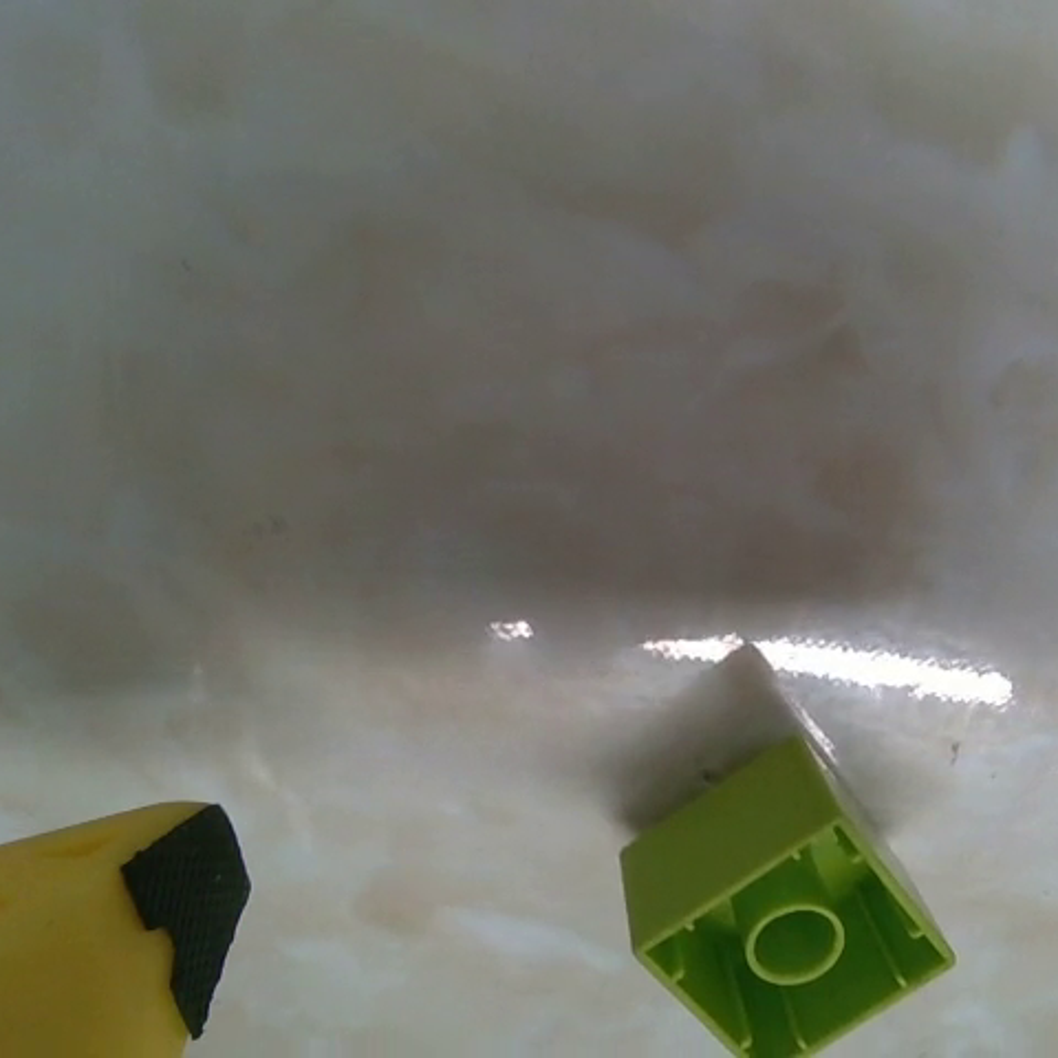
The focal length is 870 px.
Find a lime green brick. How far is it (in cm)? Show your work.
Location: (781, 924)
Edge pixels: (668, 986), (878, 845)
Span in pixels = sqrt((878 - 668)**2 + (986 - 845)**2) = 253 px
True span ~ 3.2 cm
Depth = focal length * true span / span in pixels = 870 * 3.2 / 253 = 11.0 cm
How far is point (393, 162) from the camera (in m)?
0.095
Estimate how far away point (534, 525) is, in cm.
11.1
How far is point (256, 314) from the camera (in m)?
0.099
